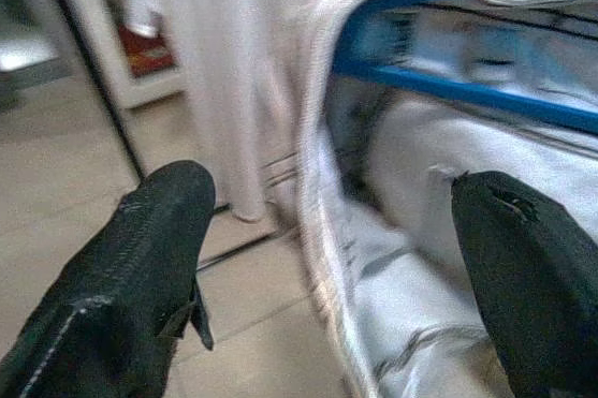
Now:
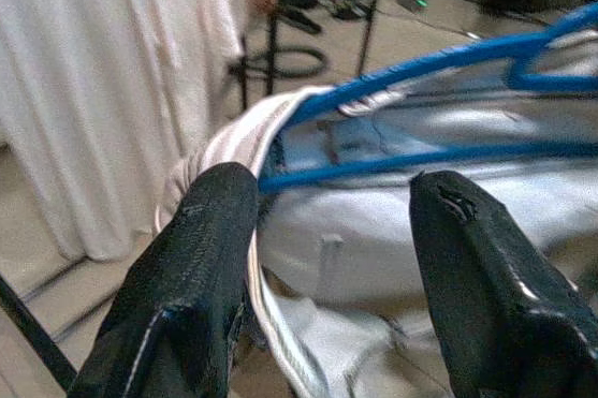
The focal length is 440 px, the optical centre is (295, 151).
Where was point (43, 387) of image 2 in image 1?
hidden
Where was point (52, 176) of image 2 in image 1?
[213, 126]
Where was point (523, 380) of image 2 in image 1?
on the gripper
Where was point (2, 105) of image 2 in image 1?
[183, 53]
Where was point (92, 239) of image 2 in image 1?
[238, 192]
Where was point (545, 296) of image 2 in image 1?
on the gripper
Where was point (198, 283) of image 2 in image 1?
on the gripper
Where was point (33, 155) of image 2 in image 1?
[201, 103]
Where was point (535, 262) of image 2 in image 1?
on the gripper
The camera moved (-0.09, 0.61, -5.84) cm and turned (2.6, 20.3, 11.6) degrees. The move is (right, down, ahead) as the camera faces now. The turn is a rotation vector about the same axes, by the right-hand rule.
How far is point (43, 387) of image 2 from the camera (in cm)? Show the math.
In image 1: hidden, so can't triangulate
Estimated depth ~ 85.3 cm
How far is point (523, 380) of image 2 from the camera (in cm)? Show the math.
In image 1: it moves with the camera, so can't triangulate
Estimated depth ~ 6.5 cm
